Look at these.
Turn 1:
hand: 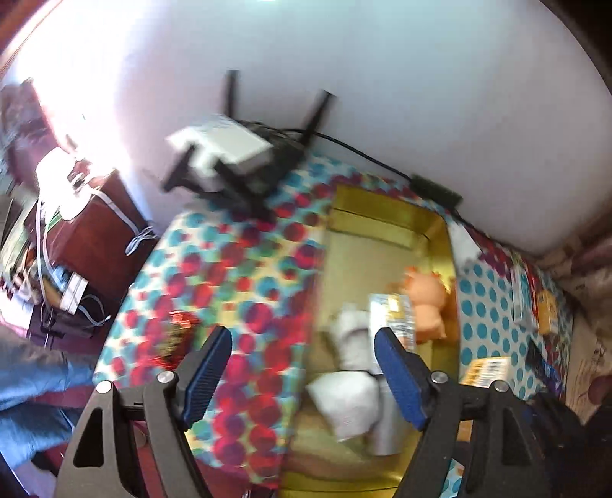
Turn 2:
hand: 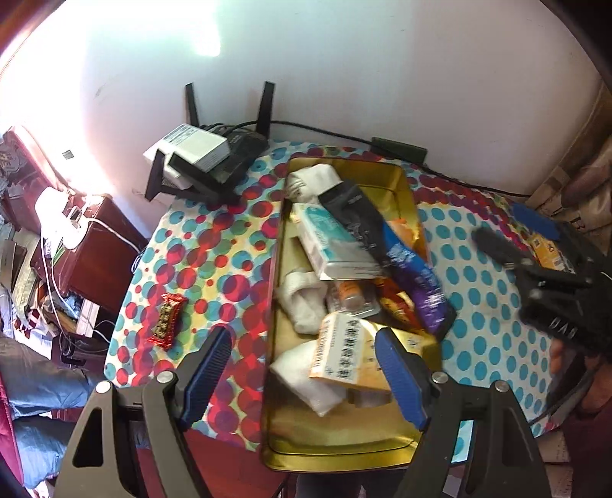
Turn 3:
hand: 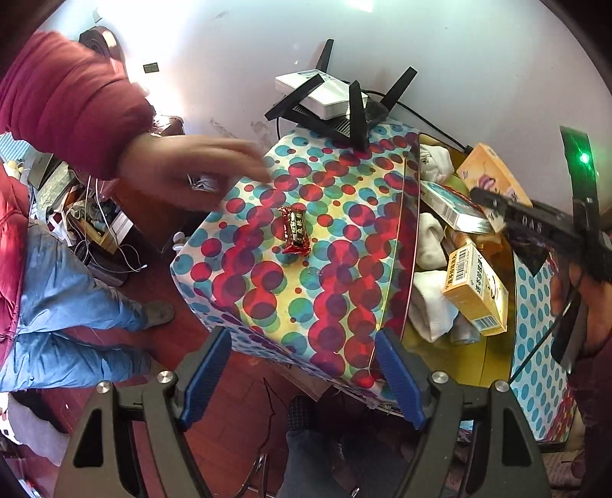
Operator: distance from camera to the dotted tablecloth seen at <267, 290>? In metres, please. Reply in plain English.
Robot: The dotted tablecloth seen at <267, 290> appears at a camera distance of 0.225 m.
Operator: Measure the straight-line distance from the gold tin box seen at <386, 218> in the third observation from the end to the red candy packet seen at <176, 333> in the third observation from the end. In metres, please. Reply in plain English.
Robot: Between the gold tin box seen at <386, 218> in the third observation from the end and the red candy packet seen at <176, 333> in the third observation from the end, the distance is 0.284 m.
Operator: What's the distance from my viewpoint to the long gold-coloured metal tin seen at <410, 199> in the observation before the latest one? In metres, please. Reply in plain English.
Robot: Looking through the camera, the long gold-coloured metal tin seen at <410, 199> in the observation before the latest one is about 0.250 m away.
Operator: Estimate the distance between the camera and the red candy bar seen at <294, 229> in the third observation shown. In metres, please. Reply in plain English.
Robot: The camera is separated from the red candy bar seen at <294, 229> in the third observation shown by 0.233 m.
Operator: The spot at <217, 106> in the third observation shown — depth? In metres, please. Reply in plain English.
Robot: The spot at <217, 106> in the third observation shown has a depth from the camera of 0.555 m.
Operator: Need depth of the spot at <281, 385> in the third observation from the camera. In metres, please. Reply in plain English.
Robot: The distance between the camera and the spot at <281, 385> in the third observation comes out to 0.837 m.
